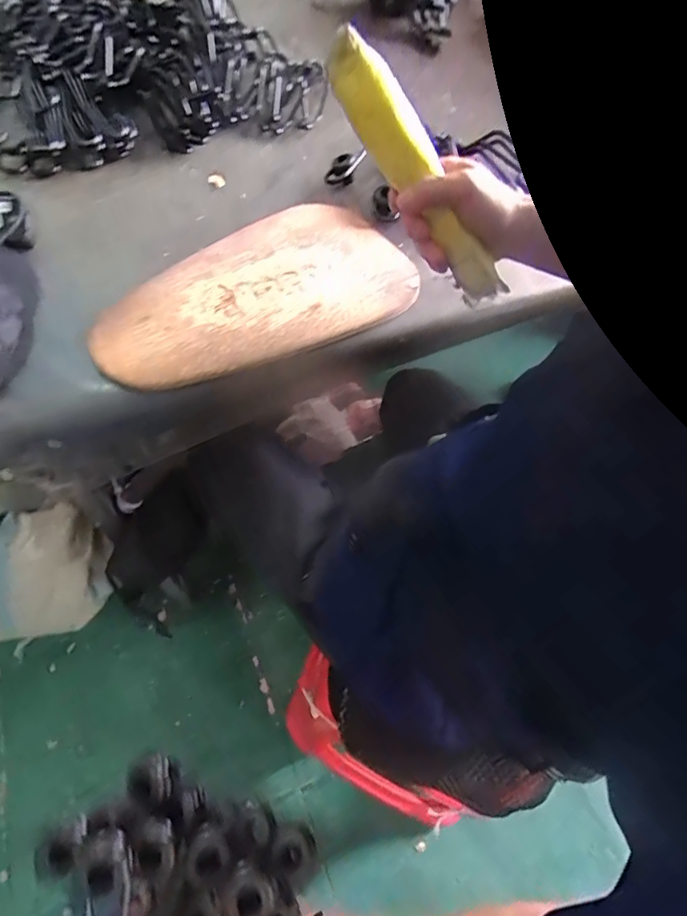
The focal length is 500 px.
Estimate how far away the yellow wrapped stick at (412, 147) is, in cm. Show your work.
Opposite edges: (336, 32), (492, 296)
Physical size ≈ 27.0 cm
Apparent size = √((492 − 336)² + (296 − 32)²) = 307 px
Depth = focal length × physical size ÷ apparent size = 500 × 27.0 ÷ 307 = 44.0 cm
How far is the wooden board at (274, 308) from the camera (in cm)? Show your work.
Opposite edges: (94, 362), (394, 243)
Physical size ≈ 35.0 cm
Apparent size = √((394 − 94)² + (362 − 243)²) = 323 px
Depth = focal length × physical size ÷ apparent size = 500 × 35.0 ÷ 323 = 54.2 cm
